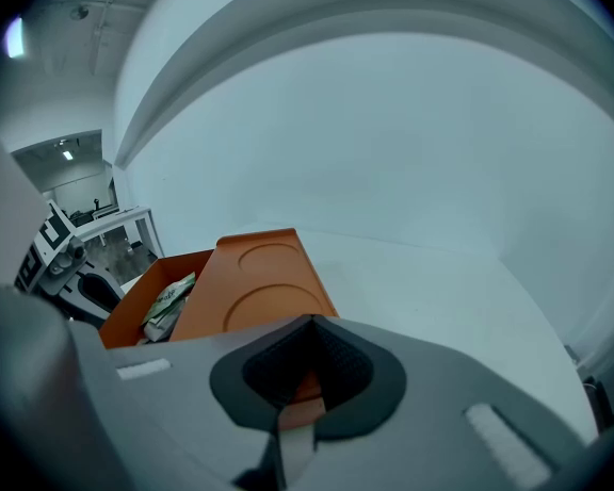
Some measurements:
(1) Which of these two is further from the camera: the lid at [261, 292], point [431, 275]? Use a full sentence.
Solution: Checking the lid at [261, 292] against point [431, 275], the farther from the camera turns out to be point [431, 275].
(2) Which of these two is further from the camera: point [384, 182], point [350, 221]? Use a full sentence.
Solution: Checking point [384, 182] against point [350, 221], the farther from the camera turns out to be point [350, 221].
(3) Which of these two is further from the camera: point [206, 145], point [375, 154]? Use a full sentence.
Solution: Checking point [206, 145] against point [375, 154], the farther from the camera turns out to be point [206, 145].
(4) Which of these two is further from the camera: point [200, 126], point [294, 91]? Use a full sentence.
Solution: Checking point [200, 126] against point [294, 91], the farther from the camera turns out to be point [200, 126].
(5) Tell me how far it is between the lid at [261, 292] and point [375, 154]. Measure in mm. Use a full sentence.
Solution: As the crow flies, the lid at [261, 292] to point [375, 154] is 382 mm.
